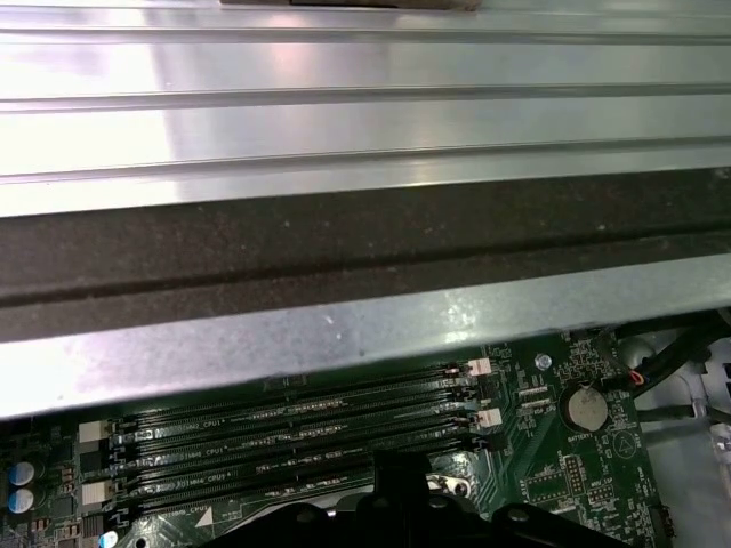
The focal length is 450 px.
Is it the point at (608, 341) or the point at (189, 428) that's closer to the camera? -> the point at (189, 428)
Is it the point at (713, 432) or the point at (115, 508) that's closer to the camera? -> the point at (115, 508)
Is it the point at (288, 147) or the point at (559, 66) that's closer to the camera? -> the point at (288, 147)
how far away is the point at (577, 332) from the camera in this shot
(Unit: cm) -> 21.9 cm
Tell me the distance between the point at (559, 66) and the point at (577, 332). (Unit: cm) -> 17.7 cm
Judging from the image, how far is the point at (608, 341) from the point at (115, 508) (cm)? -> 22.3 cm
